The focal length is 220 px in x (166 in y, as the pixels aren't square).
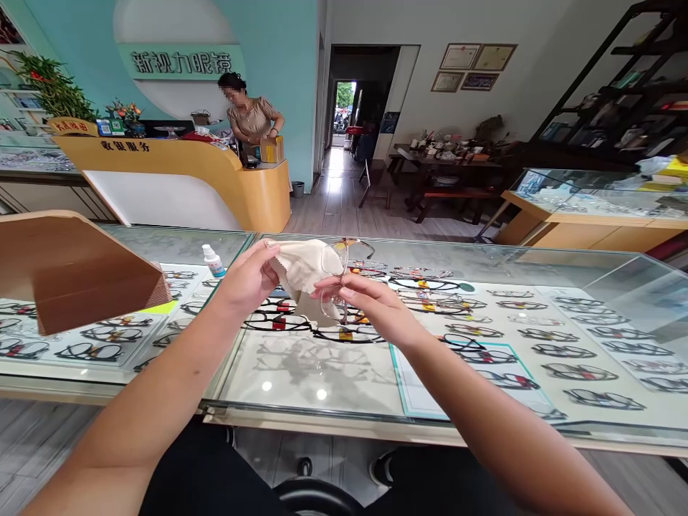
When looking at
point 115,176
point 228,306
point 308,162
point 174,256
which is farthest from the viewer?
point 308,162

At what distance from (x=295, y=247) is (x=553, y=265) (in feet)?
4.11

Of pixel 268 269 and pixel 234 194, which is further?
pixel 234 194

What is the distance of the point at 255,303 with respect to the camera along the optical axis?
28.8cm

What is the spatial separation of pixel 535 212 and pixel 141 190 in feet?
10.70

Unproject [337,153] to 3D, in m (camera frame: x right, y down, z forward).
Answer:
(-0.265, -4.485, 7.225)

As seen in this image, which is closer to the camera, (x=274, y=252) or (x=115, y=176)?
(x=274, y=252)

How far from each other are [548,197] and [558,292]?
1.70 meters

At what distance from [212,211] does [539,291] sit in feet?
7.19

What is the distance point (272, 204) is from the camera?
1877mm

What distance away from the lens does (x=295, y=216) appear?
251.1 centimetres

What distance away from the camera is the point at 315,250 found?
0.29 m

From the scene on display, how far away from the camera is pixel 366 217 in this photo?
2.85m

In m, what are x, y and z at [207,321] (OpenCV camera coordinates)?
(-0.162, 0.100, 0.242)

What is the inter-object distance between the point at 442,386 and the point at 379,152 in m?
5.00

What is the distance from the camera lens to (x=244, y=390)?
0.46m

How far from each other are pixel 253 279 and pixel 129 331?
578 mm

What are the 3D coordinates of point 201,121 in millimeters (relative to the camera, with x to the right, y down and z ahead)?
(-1700, -2168, 2418)

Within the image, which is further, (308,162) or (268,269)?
(308,162)

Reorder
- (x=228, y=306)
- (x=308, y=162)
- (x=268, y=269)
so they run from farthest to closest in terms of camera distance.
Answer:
(x=308, y=162), (x=268, y=269), (x=228, y=306)

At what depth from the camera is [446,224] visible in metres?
3.01

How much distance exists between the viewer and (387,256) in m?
0.95

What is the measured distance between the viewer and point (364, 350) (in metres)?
0.59
